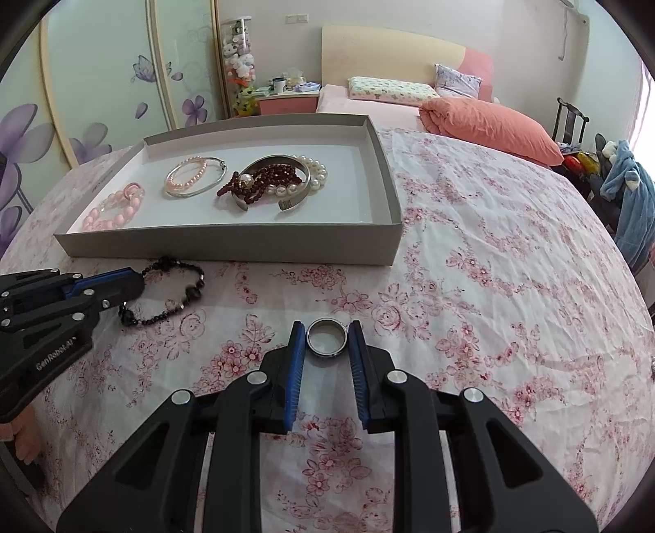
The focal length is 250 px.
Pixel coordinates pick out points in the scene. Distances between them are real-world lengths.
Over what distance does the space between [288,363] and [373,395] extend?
3.3 cm

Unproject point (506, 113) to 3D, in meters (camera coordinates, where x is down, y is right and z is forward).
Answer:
(-0.726, 0.853, 0.810)

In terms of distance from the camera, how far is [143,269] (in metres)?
0.155

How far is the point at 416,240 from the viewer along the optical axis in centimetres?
17.4

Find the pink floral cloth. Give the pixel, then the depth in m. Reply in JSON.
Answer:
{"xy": [471, 287], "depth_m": 0.147}

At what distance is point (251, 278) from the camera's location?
0.500 ft

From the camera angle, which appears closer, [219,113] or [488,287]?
[488,287]

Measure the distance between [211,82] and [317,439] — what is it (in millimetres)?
2308

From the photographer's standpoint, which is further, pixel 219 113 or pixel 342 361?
pixel 219 113

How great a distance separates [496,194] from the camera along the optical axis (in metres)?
0.223

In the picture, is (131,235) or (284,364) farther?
(131,235)

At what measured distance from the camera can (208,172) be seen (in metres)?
0.238

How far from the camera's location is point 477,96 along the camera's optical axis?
4.853 ft

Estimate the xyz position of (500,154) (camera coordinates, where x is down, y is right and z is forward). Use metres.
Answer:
(-0.180, 0.280, 0.307)

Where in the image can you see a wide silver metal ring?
(326, 339)

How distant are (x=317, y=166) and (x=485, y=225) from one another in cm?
16.2

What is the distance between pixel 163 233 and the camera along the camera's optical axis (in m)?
0.136

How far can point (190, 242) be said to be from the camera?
14.2cm

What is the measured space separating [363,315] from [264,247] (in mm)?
69
